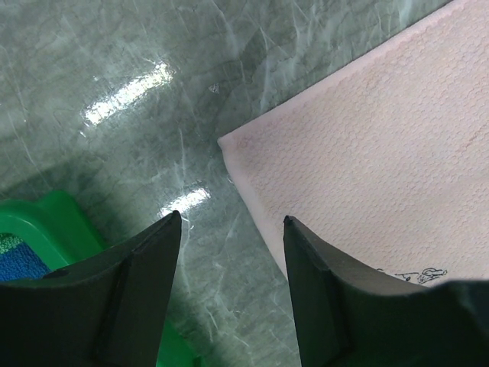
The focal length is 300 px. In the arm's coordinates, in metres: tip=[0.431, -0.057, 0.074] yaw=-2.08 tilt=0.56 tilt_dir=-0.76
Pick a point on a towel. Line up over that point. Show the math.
Towel: pixel (374, 156)
Going straight down, the gripper lands at: (222, 182)
Error right in the picture ~ 0.110 m
Error up in the picture ~ 0.016 m
Picture right, in the arm's axes = (cos(yaw), sin(yaw)) = (cos(-2.08), sin(-2.08)) = (-0.487, -0.873)
Picture up, in the arm's axes = (-sin(yaw), cos(yaw)) = (0.873, -0.487)
Move = error right * picture right + error up * picture up = 0.110 * (-0.487, -0.873) + 0.016 * (0.873, -0.487) = (-0.040, -0.104) m
Target = tip + move = (0.431, -0.057) + (-0.040, -0.104) = (0.391, -0.161) m
Length of the move = sqrt((-0.040)**2 + (-0.104)**2) = 0.111 m
Lined up before the move (within 0.02 m)? 0.111 >= 0.02, so no
